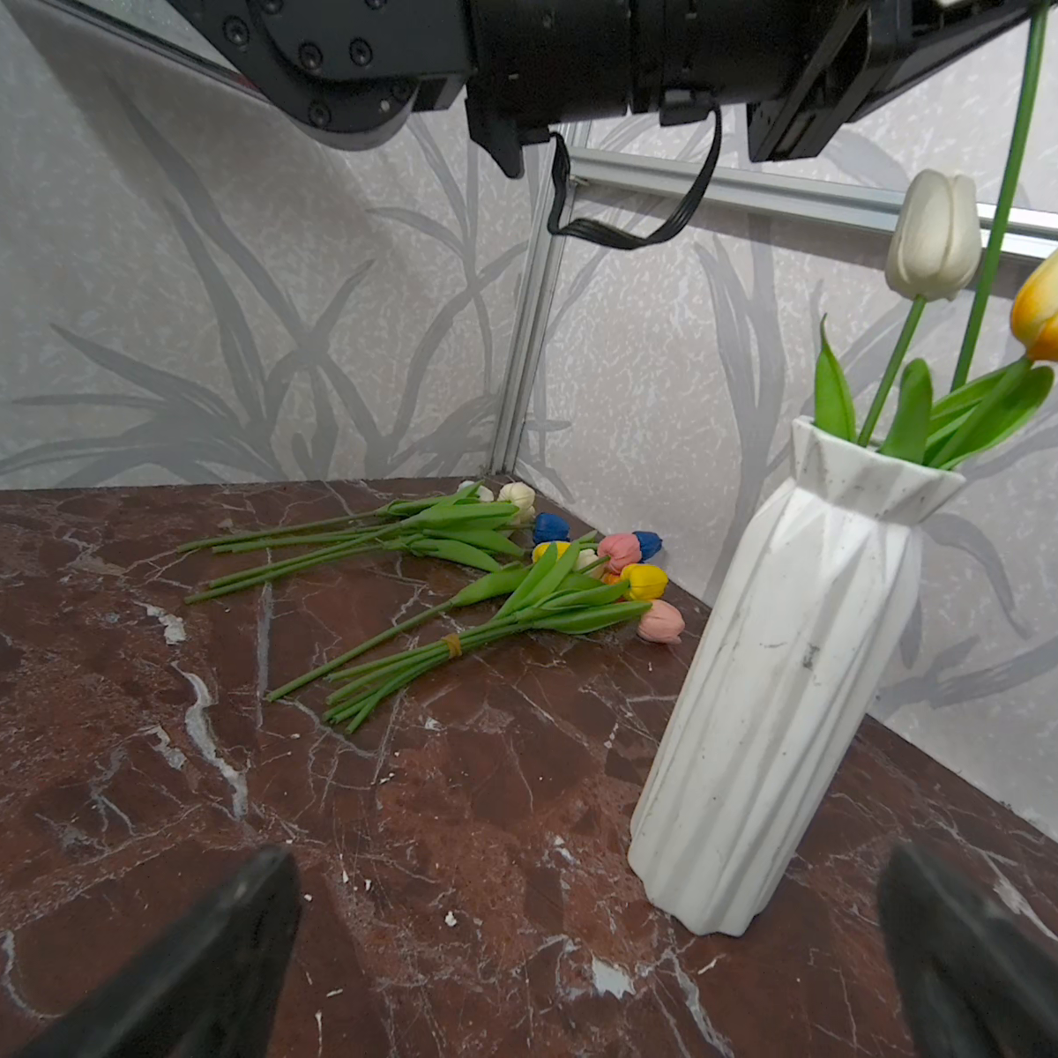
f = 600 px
Tell me the distance from the viewpoint to the white ribbed vase at (824, 575). Measure in metres. Just the number. -> 0.241
From this vantage point, how far off is the white tulip at (942, 229) (metres)? Just the number. -> 0.216
dist the white tulip at (942, 229) to the white ribbed vase at (824, 575) (metres)? Just the number. -> 0.126
